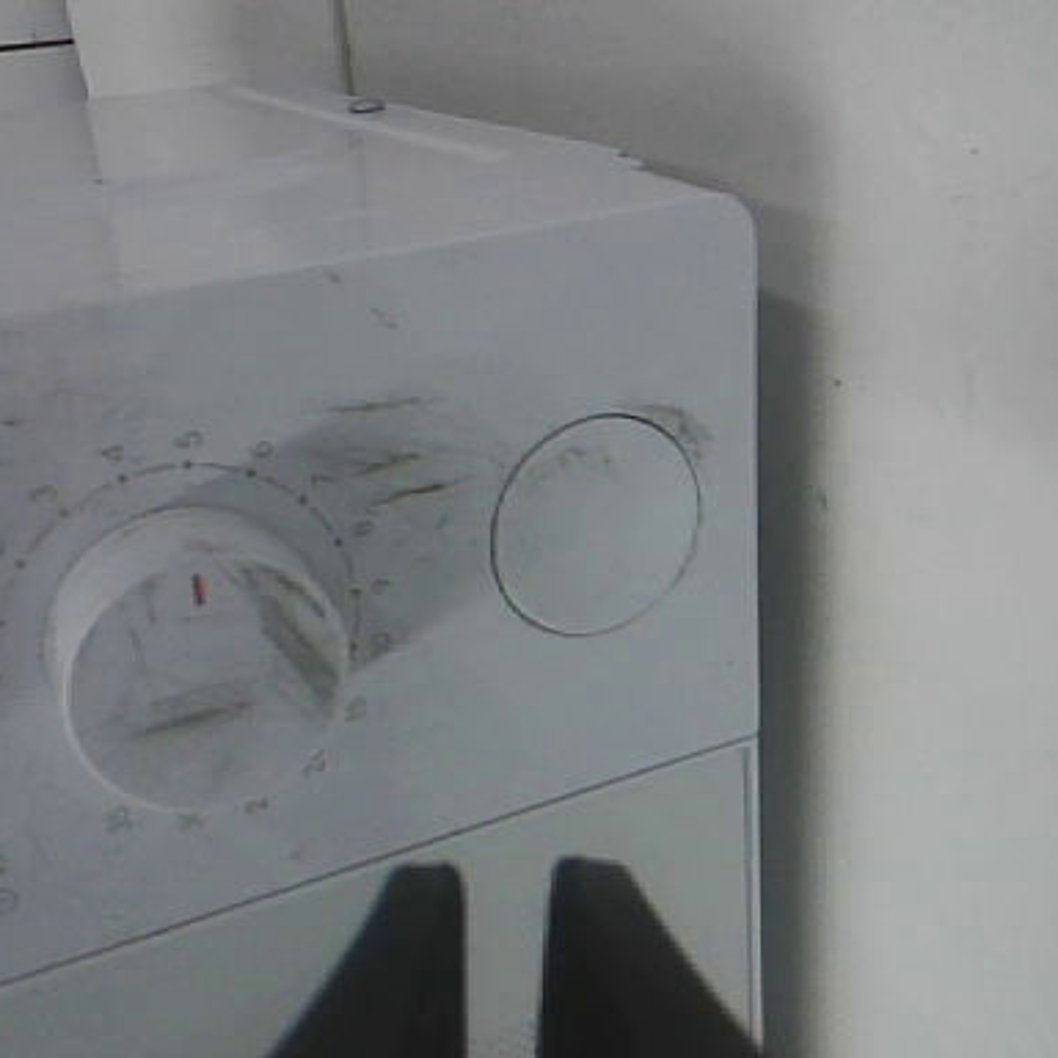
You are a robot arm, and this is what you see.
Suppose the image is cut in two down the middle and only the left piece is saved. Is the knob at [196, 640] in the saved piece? yes
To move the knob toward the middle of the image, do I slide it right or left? right
